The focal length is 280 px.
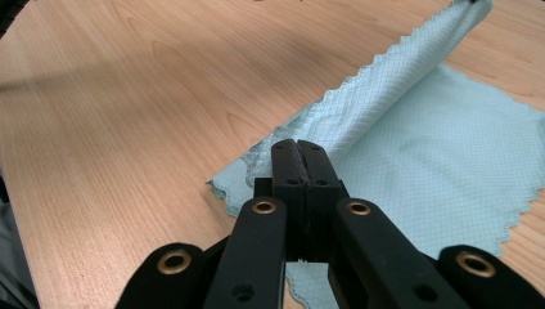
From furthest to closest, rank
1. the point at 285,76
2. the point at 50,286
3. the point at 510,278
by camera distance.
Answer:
the point at 285,76
the point at 50,286
the point at 510,278

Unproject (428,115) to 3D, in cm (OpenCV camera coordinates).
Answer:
(12.4, -3.1, 21.9)

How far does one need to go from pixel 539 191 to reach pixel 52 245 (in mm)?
290

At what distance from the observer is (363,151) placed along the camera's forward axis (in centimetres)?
19.2

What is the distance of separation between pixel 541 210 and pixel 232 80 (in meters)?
0.231

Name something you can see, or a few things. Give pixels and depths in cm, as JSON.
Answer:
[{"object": "cloth", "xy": [436, 148], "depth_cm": 19.5}]

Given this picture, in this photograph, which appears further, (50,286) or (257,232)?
(50,286)

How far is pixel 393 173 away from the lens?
18.0 centimetres

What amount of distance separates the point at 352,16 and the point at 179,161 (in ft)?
0.872

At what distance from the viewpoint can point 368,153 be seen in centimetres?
19.0

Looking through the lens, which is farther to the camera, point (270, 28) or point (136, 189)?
point (270, 28)

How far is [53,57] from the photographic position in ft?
0.814

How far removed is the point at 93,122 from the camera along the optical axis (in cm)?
20.1

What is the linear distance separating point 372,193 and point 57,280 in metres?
0.174

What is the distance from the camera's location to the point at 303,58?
0.262 meters

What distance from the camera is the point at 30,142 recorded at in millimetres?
187

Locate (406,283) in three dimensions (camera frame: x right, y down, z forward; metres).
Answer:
(0.024, 0.023, 0.049)

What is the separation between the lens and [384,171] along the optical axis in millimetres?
180
